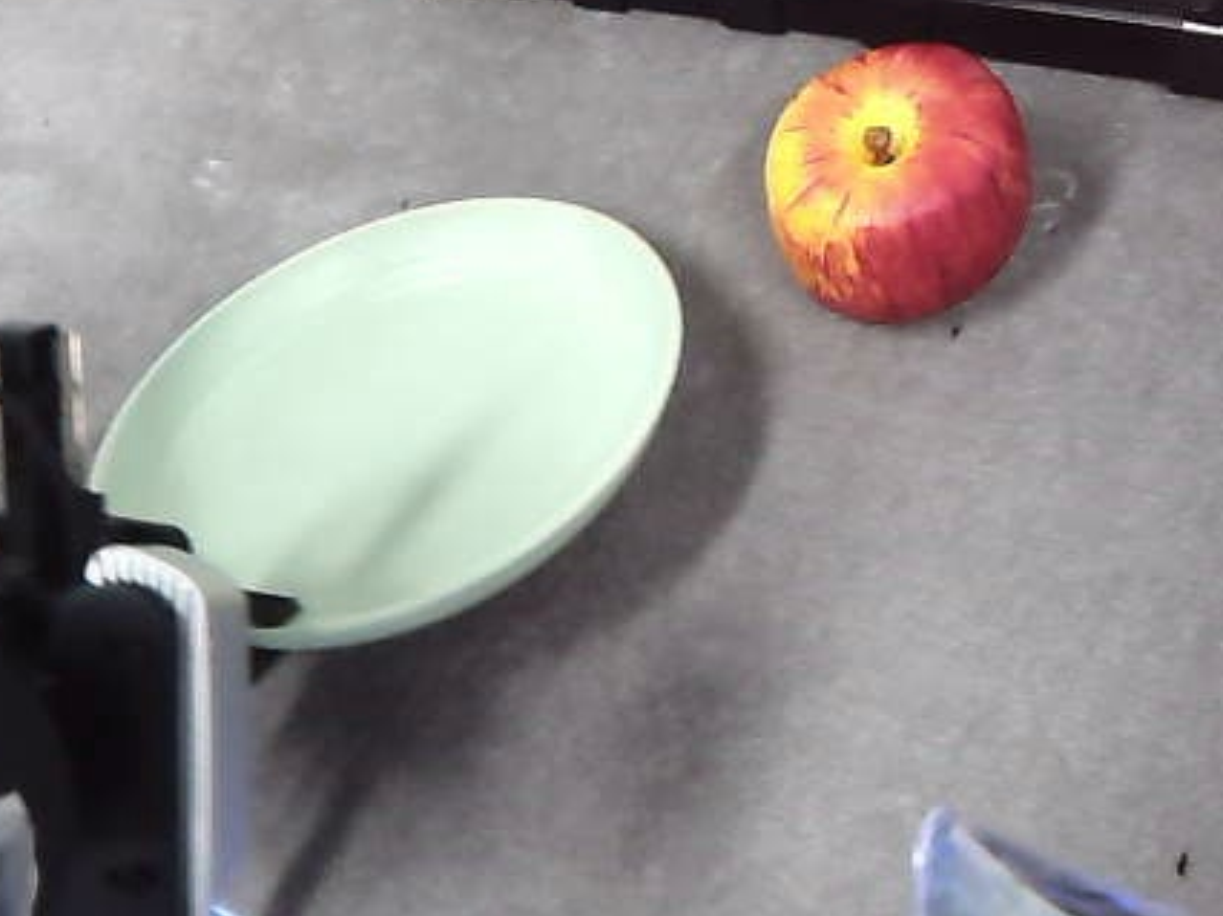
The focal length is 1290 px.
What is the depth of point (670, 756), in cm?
36.4
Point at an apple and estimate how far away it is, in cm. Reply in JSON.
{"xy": [894, 176], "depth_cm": 34.3}
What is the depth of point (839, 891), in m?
0.332
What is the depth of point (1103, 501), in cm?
34.8
